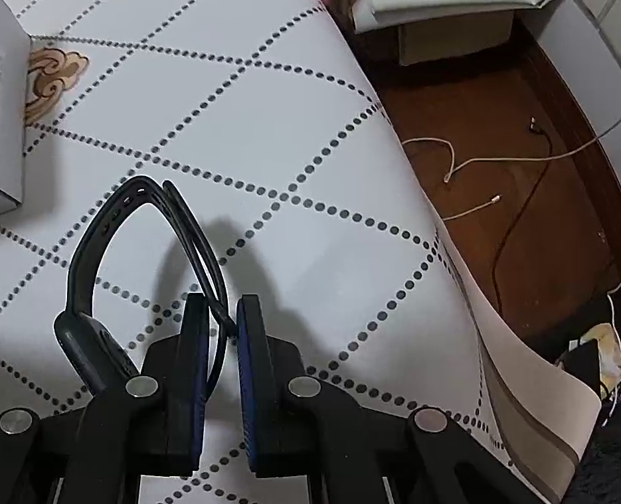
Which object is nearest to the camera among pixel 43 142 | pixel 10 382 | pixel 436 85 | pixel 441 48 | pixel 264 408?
pixel 264 408

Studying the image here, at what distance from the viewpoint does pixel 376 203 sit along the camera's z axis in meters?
0.155

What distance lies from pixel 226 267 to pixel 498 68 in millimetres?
733

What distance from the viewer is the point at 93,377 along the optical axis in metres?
0.094

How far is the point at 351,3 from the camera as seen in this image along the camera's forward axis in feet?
1.630

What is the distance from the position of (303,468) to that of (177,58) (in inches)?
7.13

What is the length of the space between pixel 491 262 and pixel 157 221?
1.833 ft

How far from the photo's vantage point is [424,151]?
0.631m

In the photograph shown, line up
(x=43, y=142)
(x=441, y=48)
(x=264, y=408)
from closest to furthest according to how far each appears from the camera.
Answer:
(x=264, y=408)
(x=43, y=142)
(x=441, y=48)

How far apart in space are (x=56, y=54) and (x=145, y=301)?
0.157m

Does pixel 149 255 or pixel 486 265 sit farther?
pixel 486 265

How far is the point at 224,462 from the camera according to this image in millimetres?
137

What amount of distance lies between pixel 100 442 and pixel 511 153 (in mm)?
713

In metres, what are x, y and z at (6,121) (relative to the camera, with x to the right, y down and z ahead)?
(-0.147, -0.062, 0.152)

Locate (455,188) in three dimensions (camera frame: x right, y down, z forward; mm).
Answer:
(233, -92, 619)

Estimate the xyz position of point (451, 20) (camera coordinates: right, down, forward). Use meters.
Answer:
(0.227, -0.328, 0.514)

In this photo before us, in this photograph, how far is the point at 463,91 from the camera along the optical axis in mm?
654

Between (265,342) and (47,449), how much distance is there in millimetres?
55

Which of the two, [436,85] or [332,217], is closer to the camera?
[332,217]

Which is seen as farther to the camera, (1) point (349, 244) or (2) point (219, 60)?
(2) point (219, 60)

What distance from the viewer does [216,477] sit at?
0.135 metres

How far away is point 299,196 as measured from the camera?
15.7 cm

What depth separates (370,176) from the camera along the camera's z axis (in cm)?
15.7
